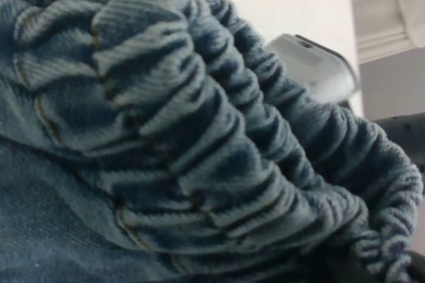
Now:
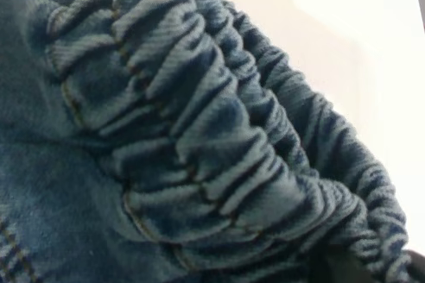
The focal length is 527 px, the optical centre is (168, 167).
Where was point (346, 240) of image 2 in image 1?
moved
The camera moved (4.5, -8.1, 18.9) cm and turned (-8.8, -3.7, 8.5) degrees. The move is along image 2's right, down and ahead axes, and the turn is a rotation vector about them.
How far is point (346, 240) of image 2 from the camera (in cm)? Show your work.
Match in image 1: it moved, so can't triangulate
Estimated depth ≈ 11.5 cm
